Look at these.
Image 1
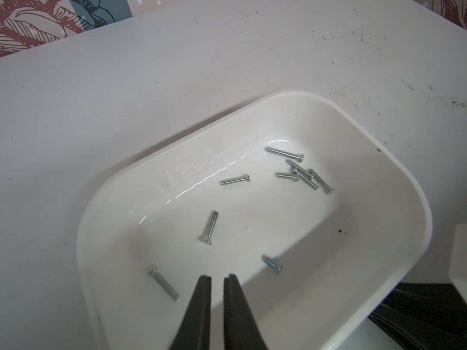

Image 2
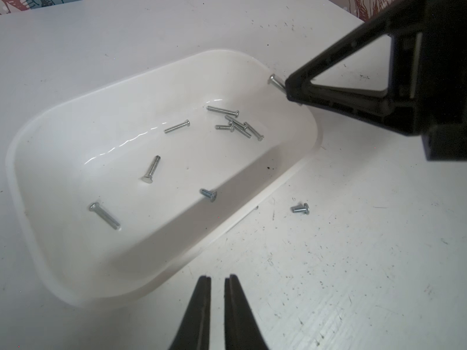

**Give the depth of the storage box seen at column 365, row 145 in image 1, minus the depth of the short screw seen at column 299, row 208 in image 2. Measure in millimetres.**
-37 mm

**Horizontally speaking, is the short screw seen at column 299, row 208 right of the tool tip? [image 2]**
yes

